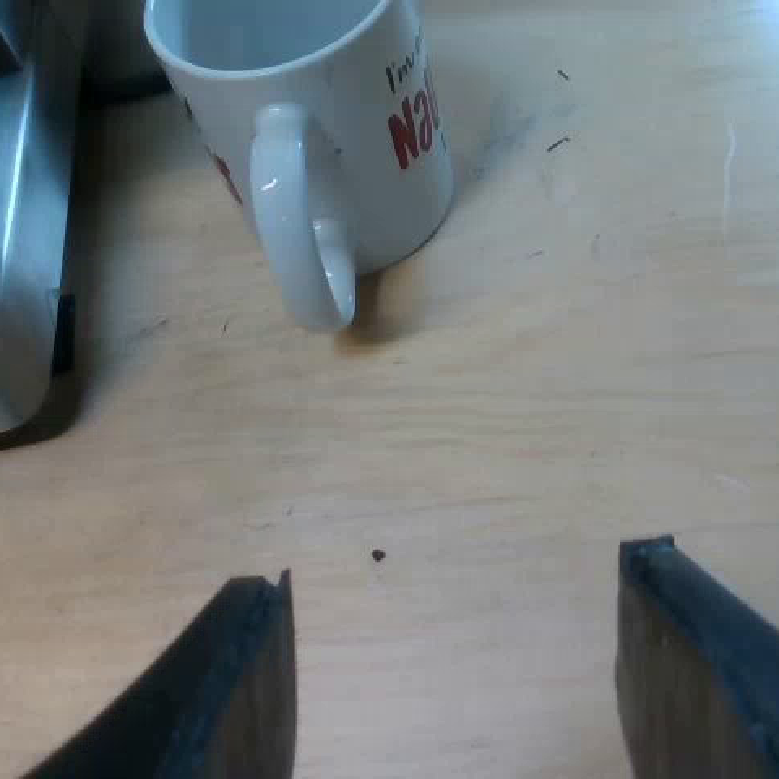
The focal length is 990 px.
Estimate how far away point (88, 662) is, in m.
0.30
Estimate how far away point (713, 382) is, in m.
0.30
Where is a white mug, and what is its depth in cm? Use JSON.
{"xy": [309, 98], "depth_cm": 27.2}
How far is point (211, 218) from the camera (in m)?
0.38
